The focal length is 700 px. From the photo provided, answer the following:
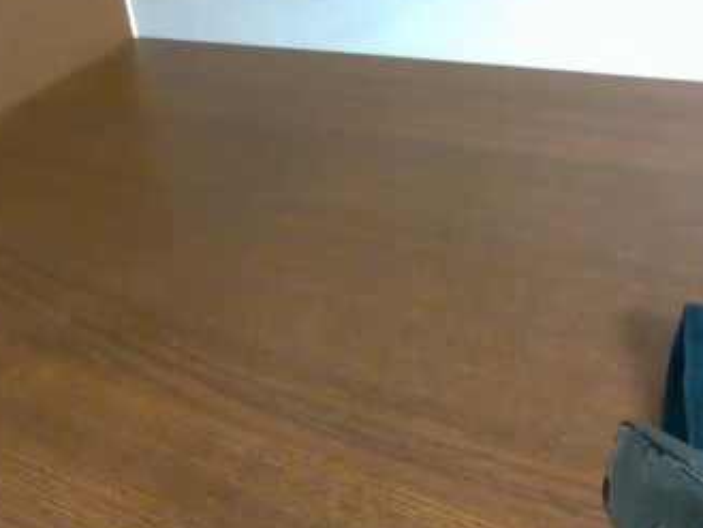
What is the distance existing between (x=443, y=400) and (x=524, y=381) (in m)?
0.038

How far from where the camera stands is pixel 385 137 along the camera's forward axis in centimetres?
52.2

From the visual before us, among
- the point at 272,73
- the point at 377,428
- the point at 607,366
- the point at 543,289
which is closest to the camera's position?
the point at 377,428

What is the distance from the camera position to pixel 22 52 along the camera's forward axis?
2.068 feet

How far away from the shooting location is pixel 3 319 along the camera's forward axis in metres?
0.373

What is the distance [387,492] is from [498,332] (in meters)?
0.106

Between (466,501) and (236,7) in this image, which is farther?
(236,7)

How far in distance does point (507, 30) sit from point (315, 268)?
0.321 m

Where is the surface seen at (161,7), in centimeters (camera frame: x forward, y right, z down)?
(72.5, -20.8, -28.0)

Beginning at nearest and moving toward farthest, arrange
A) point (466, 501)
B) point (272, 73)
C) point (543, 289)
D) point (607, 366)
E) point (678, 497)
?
point (678, 497), point (466, 501), point (607, 366), point (543, 289), point (272, 73)

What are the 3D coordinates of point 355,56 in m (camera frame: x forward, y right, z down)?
(0.658, 0.003, -0.199)

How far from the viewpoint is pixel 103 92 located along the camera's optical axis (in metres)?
0.638

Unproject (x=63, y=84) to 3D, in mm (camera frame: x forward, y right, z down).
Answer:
(663, -291, -181)

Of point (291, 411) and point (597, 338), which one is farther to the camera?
point (597, 338)

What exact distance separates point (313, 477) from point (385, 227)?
0.181 meters

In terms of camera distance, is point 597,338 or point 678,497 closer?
point 678,497

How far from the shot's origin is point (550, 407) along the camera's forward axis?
12.23 inches

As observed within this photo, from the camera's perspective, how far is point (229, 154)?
0.517 m

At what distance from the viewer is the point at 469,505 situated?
10.77 inches

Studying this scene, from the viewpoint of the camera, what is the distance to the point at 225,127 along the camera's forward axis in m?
0.556

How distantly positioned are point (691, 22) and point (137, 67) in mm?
498

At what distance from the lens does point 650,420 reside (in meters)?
0.303

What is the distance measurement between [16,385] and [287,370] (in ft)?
0.443
